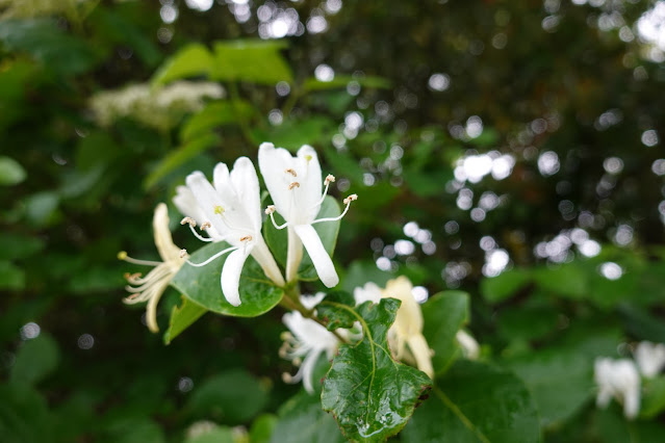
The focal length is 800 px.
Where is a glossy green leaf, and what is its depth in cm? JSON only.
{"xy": [212, 288], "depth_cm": 21.1}
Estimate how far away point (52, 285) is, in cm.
44.1
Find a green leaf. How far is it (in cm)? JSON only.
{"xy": [372, 379], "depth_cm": 19.1}
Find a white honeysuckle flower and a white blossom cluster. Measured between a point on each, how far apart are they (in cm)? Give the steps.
White honeysuckle flower: at (231, 222), depth ≈ 20.6 cm
White blossom cluster: at (153, 102), depth ≈ 45.2 cm
Offset across the image ≈ 10.1 cm
Depth offset = 45.2 - 20.6 = 24.6 cm
Distance = √(offset across the image² + depth offset²) = √(10.1² + 24.6²) = 26.6 cm
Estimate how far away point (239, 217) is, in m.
0.21
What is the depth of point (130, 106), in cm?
44.6
